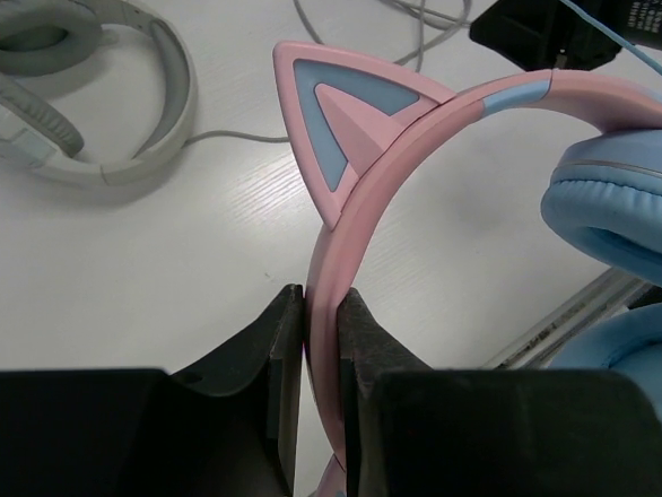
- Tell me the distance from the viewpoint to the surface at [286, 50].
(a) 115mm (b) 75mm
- (a)
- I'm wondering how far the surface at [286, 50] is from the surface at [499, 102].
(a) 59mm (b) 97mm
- (a)
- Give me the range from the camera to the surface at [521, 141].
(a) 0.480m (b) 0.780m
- (a)
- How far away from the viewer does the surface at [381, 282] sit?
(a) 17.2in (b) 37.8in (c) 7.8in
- (a)
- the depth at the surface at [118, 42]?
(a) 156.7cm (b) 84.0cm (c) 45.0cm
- (c)
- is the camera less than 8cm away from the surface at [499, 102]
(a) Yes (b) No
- (b)
